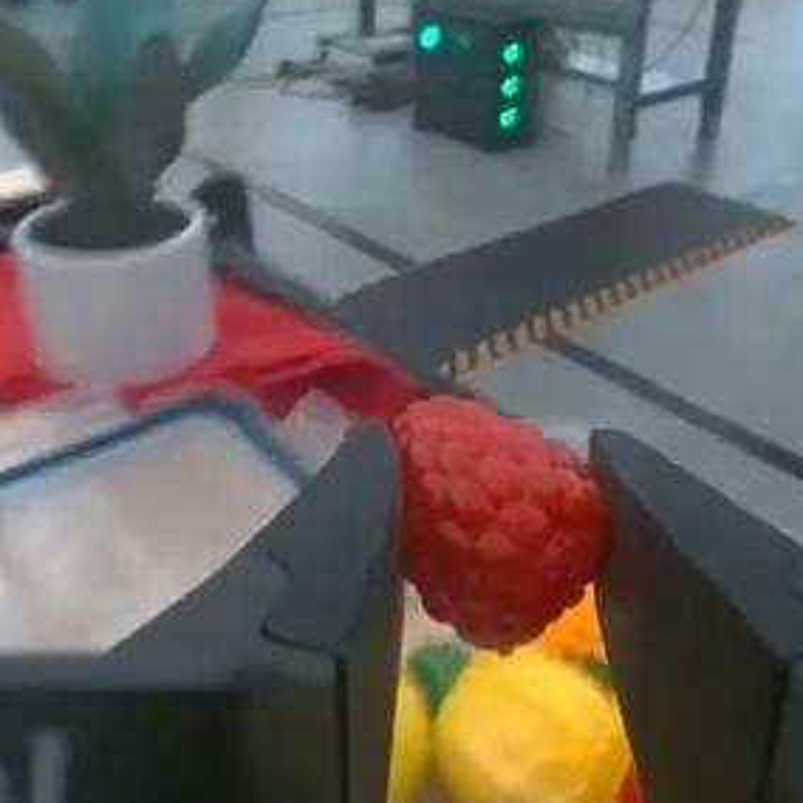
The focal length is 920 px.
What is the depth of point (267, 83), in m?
4.302
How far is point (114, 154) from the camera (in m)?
0.441
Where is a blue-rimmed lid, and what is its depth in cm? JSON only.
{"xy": [40, 558], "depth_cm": 36.5}
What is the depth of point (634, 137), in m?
3.509
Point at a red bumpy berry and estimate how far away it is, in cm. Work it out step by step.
Location: (504, 510)
Edges: (496, 413), (511, 647)
Size in the image = √((511 - 496)² + (647 - 413)²) = 234 px
Actual size ≈ 2.5 cm
Depth = focal length × actual size / size in the image = 920 × 2.5 / 234 = 9.8 cm
